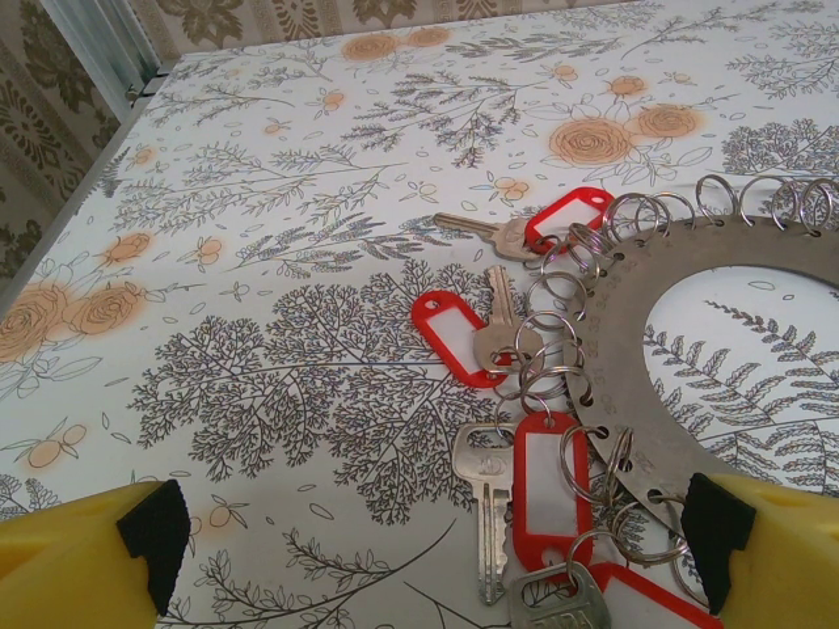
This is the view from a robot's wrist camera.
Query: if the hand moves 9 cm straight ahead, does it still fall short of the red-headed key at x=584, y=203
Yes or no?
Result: Yes
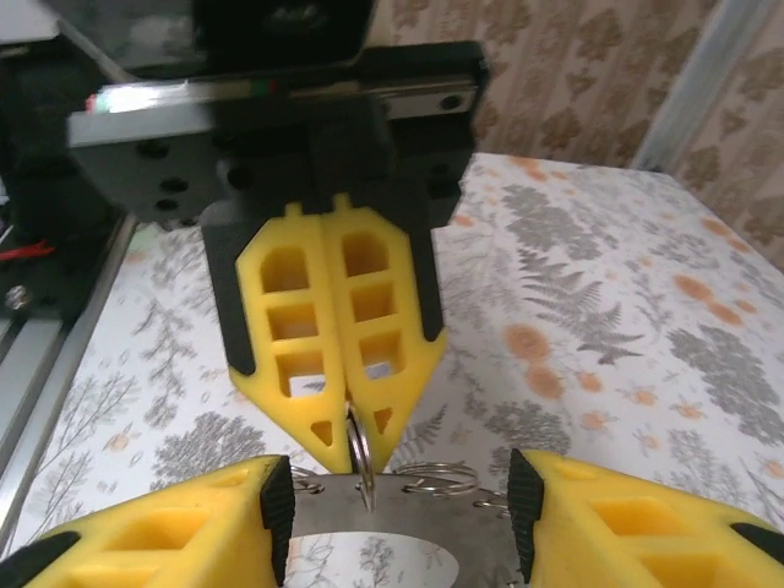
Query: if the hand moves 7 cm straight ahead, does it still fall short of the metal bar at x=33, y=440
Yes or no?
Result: Yes
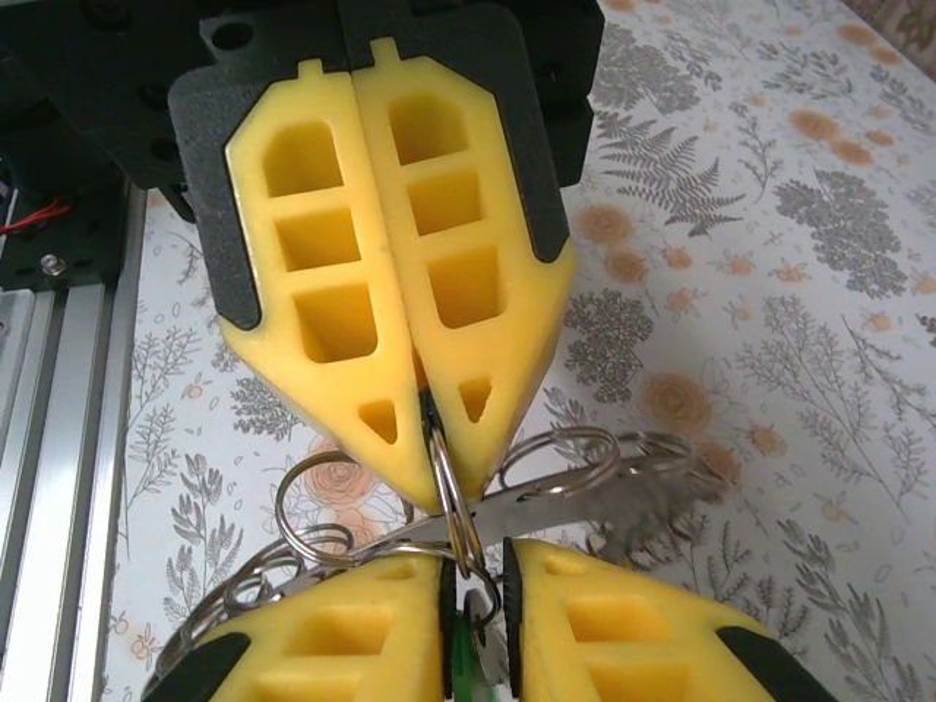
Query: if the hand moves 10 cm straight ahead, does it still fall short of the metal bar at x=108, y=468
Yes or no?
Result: Yes
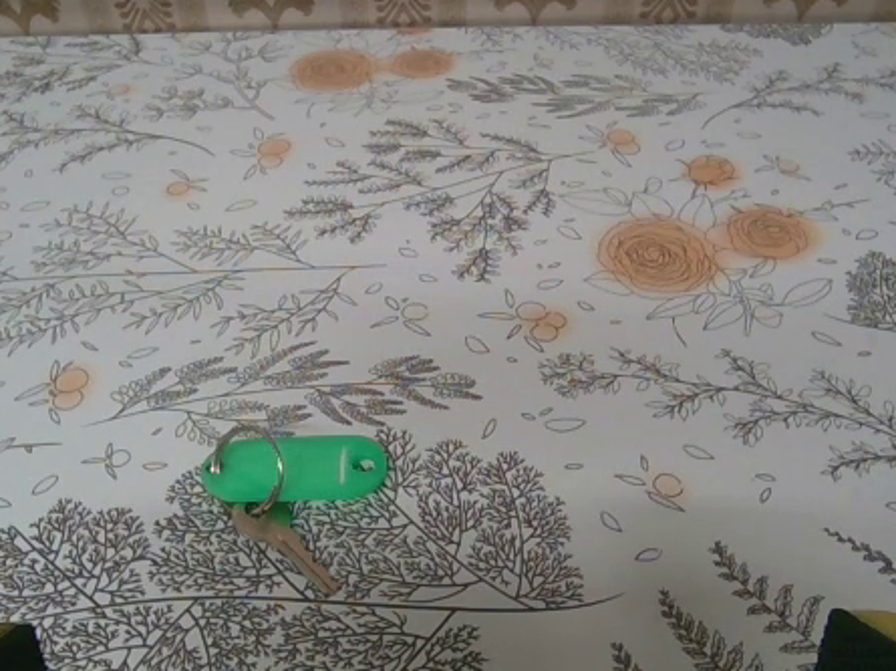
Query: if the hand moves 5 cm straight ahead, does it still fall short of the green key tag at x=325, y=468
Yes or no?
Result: Yes
